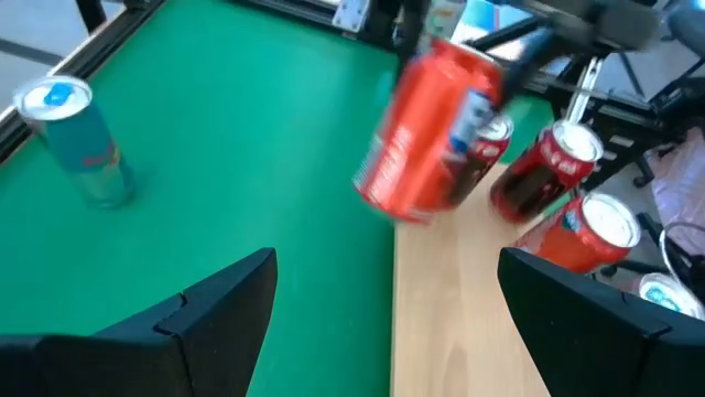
What's the straight distance from the spot at pixel x=674, y=250 over to the spot at pixel x=483, y=375? Measure in cm. A rough figure will do. Spell it out. Answer: one hundred ninety-one centimetres
Could you check which is nearer to the camera, the spot at pixel x=483, y=375 or the spot at pixel x=42, y=121? Answer: the spot at pixel x=42, y=121
Could you estimate how far the spot at pixel x=292, y=180 is from the camera? Measure in cm. A rough figure will do. Spell it out. Answer: forty-six centimetres
Is the distance from the camera to the spot at pixel x=674, y=250 smaller than the distance from the camera to the spot at pixel x=315, y=325? (yes/no) Answer: no
Which sits closer to the camera, the spot at pixel x=18, y=229 or the spot at pixel x=662, y=159, in this frame? Answer: the spot at pixel x=18, y=229
Please give distance of the spot at pixel x=18, y=229 from the spot at pixel x=42, y=121. Measure in cm. A rough figure will do. Spell it out. Answer: fifteen centimetres
